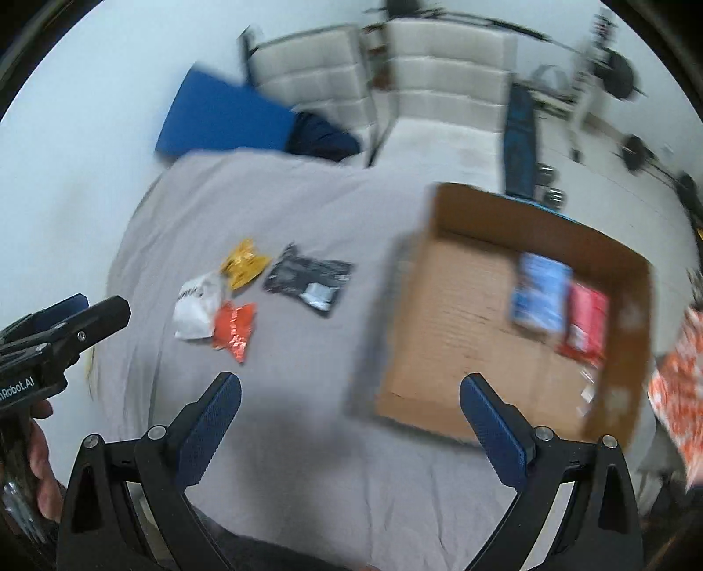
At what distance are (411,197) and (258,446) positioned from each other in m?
0.450

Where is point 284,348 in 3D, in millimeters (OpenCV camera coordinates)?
(-94, 74, 381)

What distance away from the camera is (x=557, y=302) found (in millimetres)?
274

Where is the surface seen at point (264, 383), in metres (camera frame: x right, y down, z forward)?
(-0.125, 0.126, 0.373)

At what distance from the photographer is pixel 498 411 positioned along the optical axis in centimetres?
7.7

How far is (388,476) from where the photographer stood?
0.302 m

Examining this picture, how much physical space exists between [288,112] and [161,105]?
440 mm

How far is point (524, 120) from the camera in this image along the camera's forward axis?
100.0 centimetres

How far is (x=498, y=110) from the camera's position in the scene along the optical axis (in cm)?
65.0

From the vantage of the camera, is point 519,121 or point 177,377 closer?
point 177,377

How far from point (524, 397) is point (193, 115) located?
0.963 meters

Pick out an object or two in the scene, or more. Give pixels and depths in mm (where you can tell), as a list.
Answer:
- blue packet [541, 292]: 284 mm
- cardboard box [418, 334]: 343 mm
- blue mat [224, 119]: 614 mm
- red packet [587, 323]

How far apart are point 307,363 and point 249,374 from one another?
0.319ft

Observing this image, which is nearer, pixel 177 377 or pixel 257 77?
pixel 177 377

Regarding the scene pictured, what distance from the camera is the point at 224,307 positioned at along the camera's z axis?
401 mm

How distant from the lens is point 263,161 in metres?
0.494

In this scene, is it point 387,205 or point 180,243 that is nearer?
point 387,205

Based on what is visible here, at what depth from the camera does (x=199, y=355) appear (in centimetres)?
40.7
